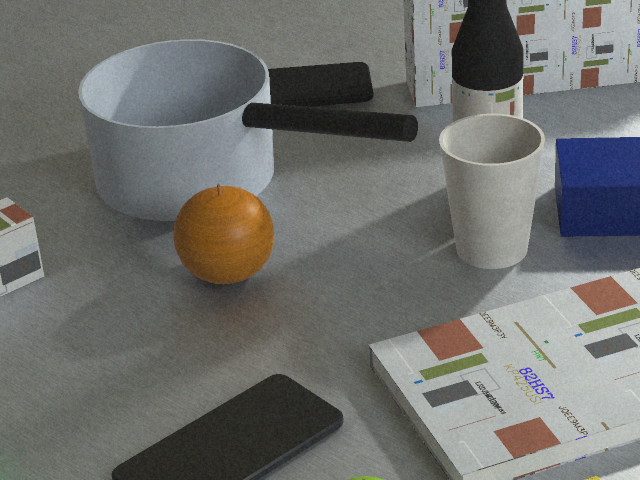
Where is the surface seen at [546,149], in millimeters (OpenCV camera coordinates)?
(209, -83, 1456)

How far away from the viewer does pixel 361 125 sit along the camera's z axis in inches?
50.57

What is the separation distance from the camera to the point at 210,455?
3.642 ft

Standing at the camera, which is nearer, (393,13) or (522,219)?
(522,219)

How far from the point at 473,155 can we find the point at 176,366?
12.07 inches

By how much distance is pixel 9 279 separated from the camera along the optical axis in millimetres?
1304

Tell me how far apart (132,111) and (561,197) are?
42.8cm

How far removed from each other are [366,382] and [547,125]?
0.419m

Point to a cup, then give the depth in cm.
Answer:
(492, 189), 124.5 cm

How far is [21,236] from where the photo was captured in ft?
4.248

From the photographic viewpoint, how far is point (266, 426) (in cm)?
113.3

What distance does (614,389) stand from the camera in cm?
112.7

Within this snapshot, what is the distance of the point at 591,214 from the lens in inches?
51.84

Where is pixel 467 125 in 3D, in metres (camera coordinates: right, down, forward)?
(0.121, -0.094, 1.298)

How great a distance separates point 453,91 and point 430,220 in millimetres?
113

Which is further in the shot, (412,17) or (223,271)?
(412,17)

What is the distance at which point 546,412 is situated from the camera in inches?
43.69

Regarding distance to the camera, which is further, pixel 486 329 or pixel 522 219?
pixel 522 219
